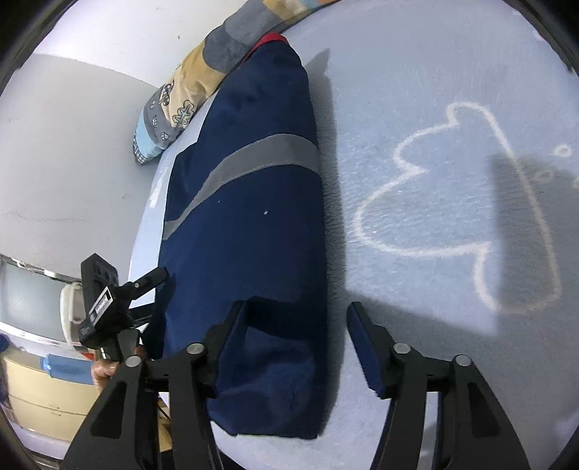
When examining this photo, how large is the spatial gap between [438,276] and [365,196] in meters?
0.067

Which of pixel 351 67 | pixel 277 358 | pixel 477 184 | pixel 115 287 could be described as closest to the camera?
pixel 477 184

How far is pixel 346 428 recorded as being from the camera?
0.330 ft

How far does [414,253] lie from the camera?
4.16 inches

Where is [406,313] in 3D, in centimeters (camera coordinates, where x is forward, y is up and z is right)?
(10.1, -3.4, 5.8)

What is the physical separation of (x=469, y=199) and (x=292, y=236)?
4.09 inches

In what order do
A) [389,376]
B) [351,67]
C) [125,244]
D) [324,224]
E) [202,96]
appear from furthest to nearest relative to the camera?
[125,244]
[202,96]
[351,67]
[324,224]
[389,376]

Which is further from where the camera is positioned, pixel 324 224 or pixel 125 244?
pixel 125 244

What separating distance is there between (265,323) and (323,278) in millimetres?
43

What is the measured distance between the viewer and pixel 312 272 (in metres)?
0.127

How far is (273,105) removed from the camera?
162 mm

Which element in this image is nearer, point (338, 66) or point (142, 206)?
point (338, 66)

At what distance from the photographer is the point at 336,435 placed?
10.3 cm

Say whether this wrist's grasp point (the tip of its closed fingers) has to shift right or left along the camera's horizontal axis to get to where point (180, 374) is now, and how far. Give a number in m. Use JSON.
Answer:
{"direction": "left", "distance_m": 0.040}

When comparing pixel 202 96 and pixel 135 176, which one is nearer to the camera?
pixel 202 96

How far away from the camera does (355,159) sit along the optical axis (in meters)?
0.144

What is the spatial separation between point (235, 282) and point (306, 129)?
126mm

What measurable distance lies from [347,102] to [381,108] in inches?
1.48

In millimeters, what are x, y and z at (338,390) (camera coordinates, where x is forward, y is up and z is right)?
(114, -86, 27)

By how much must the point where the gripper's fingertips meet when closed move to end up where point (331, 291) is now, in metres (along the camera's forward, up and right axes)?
(0.006, 0.010, 0.023)

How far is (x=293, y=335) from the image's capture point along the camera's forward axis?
0.119m

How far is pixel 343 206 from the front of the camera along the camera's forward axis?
14.3cm

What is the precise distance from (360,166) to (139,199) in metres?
0.949

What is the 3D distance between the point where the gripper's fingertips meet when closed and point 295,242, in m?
0.040

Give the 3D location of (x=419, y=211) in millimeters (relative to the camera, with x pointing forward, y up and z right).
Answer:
(108, 20, 70)

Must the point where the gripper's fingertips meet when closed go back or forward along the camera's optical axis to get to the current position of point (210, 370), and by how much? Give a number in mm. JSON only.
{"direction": "back", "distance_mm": 60}

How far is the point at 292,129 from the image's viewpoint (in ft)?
0.503
